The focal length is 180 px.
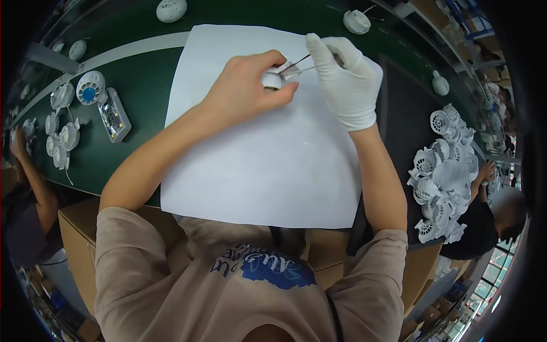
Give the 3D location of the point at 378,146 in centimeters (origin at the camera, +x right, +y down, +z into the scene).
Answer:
(15.2, -3.8, 20.2)

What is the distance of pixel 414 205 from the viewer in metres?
0.316

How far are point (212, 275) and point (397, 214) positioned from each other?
0.313 metres

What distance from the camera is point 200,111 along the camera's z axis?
0.189 meters

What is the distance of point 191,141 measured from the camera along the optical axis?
7.73 inches

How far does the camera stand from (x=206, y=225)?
444mm

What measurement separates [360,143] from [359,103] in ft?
0.202

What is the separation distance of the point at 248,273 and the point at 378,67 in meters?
0.308

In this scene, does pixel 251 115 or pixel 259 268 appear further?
pixel 259 268

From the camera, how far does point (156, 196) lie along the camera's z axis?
0.279 m

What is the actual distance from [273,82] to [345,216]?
0.879ft

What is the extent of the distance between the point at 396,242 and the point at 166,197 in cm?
39.1

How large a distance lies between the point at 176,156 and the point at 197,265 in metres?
0.177

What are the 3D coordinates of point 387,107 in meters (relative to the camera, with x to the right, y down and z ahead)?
(0.233, -0.129, 0.263)

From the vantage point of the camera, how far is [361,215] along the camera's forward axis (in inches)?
11.89

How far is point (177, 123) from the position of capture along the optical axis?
191mm

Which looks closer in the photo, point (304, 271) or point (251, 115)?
point (251, 115)

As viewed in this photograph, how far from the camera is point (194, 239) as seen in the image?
43.7 centimetres

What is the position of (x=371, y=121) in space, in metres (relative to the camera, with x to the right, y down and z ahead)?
(0.132, -0.067, 0.187)

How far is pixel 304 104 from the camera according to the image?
0.264m
